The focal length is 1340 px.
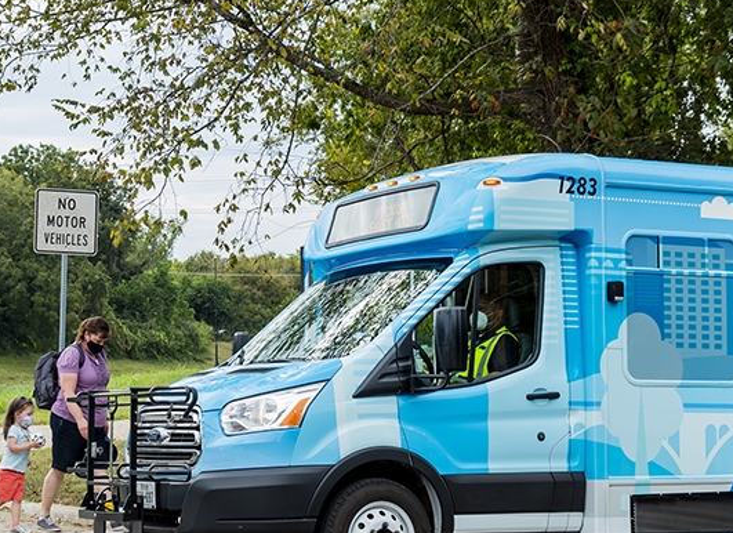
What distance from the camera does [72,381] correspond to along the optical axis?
432 inches

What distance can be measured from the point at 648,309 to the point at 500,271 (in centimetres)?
114

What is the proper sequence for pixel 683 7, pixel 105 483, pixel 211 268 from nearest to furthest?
pixel 105 483
pixel 683 7
pixel 211 268

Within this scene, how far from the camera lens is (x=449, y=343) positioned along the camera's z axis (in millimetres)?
8325

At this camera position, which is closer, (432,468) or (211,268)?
(432,468)

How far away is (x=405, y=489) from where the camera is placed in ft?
27.9

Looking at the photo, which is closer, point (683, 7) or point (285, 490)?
point (285, 490)

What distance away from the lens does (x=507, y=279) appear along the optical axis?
897 centimetres

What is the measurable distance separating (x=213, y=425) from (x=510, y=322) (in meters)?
2.10

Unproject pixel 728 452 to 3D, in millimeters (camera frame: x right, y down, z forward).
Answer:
(2590, 1330, 9393)

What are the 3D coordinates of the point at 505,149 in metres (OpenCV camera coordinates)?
(1.60, -1.34, 15.34)

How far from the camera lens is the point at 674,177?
943 cm

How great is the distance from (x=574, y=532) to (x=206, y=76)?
6222mm

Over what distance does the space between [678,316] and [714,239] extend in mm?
647

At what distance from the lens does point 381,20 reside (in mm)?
13515

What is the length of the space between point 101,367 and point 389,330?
3.58 metres

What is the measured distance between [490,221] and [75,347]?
4.06m

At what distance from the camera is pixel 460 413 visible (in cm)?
869

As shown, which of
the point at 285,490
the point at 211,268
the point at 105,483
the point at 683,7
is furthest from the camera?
the point at 211,268

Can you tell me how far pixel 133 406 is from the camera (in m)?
8.92

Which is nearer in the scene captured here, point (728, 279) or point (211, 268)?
point (728, 279)

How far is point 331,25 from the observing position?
13408 millimetres

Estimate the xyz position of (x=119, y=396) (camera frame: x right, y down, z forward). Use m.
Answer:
(-1.66, 0.88, 9.14)
